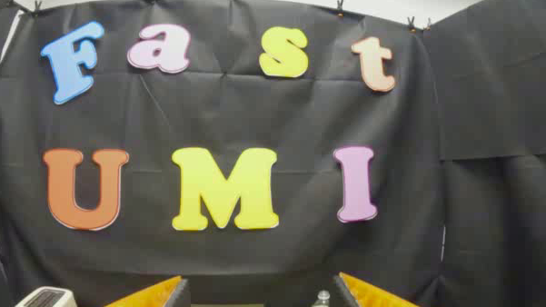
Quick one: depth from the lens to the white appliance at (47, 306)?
0.46 m.

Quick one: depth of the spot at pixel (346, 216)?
0.98 m.

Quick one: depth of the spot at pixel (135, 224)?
0.82 m.

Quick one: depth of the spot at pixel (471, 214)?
0.92 m.

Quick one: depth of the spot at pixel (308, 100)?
1.03 m.

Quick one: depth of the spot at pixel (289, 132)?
0.99 m.

